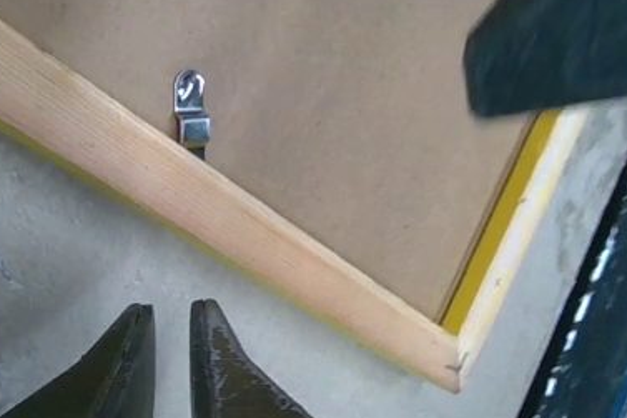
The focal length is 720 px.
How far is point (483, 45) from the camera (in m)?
0.088
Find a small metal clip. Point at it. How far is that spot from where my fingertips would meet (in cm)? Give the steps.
Where the fingertips would meet: pixel (174, 318), depth ≈ 14.8 cm
Small metal clip: pixel (188, 89), depth ≈ 15.7 cm
Ahead = object depth - fingertip depth = 15.7 - 14.8 = 0.9 cm
Right of the fingertips ≈ 0.3 cm
Down from the fingertips ≈ -4.9 cm
Total distance = sqrt(ahead^2 + right^2 + down^2) = sqrt(0.9^2 + 0.3^2 + (-4.9)^2) = 5.0 cm
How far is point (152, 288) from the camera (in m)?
0.171
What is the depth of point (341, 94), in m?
0.185
